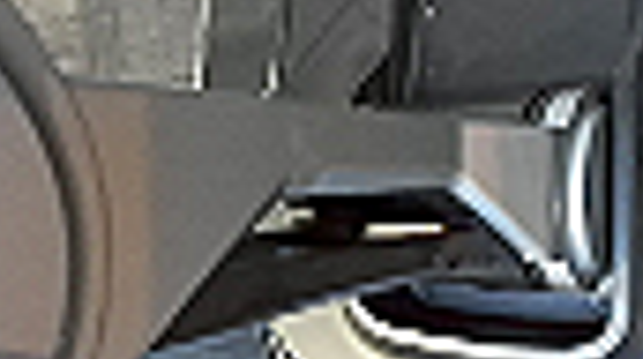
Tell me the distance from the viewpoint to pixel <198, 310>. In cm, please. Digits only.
19.6
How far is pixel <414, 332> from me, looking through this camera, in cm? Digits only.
46.7
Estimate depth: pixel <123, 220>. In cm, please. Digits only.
16.7
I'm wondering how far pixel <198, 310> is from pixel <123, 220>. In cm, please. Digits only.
4.3
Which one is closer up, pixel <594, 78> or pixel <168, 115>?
pixel <168, 115>
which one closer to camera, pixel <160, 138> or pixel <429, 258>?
pixel <160, 138>
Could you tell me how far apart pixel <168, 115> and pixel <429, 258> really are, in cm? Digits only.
15.6
